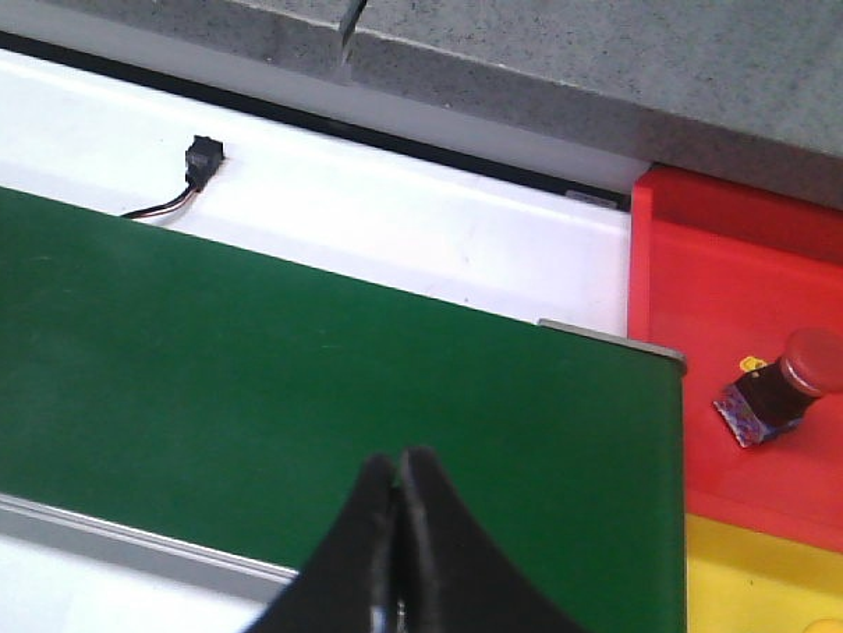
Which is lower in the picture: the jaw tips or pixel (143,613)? pixel (143,613)
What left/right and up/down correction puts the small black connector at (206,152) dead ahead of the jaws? left: 133 mm, up: 12 mm
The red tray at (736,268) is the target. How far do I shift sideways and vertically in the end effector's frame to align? right: 235 mm, down: 67 mm
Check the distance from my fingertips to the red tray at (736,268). 445 mm
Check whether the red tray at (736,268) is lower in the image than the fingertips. no
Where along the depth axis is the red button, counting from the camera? 353 mm
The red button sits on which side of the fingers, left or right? right
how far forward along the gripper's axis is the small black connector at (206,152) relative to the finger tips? 383 mm
